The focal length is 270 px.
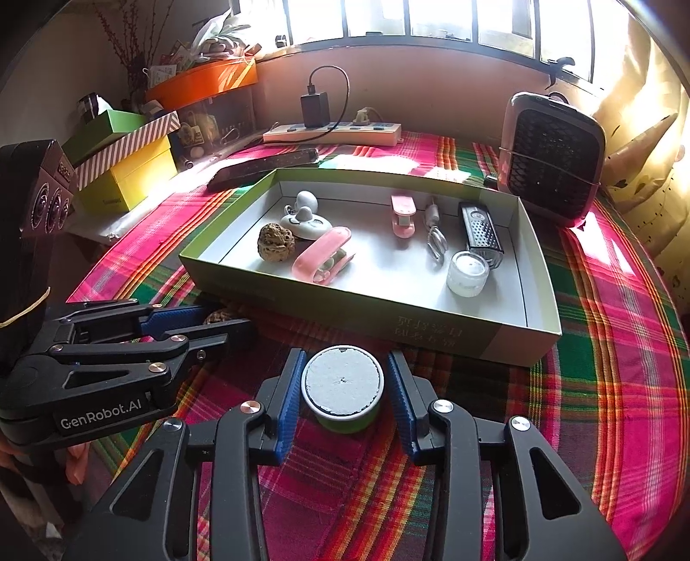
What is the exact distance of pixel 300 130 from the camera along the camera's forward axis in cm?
42.1

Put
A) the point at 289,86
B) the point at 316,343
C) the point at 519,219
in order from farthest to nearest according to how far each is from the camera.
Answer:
the point at 289,86
the point at 519,219
the point at 316,343

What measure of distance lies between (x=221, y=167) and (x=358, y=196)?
302 millimetres

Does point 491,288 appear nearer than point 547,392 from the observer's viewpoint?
No

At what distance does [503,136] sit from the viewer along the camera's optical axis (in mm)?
210

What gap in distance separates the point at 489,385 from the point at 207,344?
14.7 centimetres

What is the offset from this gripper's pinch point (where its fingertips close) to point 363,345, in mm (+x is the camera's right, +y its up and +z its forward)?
(11, 5, 19)

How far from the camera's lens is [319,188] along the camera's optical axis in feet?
0.83

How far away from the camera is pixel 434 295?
16.7 cm

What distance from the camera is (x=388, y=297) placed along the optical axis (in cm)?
17.0

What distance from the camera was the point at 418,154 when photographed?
0.35m

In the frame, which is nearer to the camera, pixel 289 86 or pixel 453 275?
pixel 453 275

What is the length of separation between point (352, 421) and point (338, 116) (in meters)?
0.62

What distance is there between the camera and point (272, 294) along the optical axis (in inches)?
5.96

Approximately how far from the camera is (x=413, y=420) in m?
0.07

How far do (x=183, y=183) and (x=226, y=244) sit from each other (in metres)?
0.28

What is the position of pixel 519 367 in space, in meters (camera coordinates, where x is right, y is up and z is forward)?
(0.104, -0.046, 0.127)

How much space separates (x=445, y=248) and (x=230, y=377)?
0.569ft

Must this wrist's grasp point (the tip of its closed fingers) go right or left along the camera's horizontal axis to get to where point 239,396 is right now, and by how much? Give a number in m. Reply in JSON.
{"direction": "left", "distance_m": 0.059}

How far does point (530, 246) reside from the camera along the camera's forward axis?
156mm

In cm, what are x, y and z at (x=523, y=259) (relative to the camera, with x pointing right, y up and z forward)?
(13.7, 2.3, 16.7)

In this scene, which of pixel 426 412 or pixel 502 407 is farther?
pixel 502 407

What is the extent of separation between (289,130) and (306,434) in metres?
0.49

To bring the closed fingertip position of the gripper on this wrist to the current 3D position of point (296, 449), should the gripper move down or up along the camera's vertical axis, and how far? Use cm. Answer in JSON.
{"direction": "down", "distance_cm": 4.2}

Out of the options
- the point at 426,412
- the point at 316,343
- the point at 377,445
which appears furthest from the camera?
the point at 316,343

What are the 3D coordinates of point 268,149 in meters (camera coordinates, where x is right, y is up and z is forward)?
(-0.141, 0.266, 0.440)

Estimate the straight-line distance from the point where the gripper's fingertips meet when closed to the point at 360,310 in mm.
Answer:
27
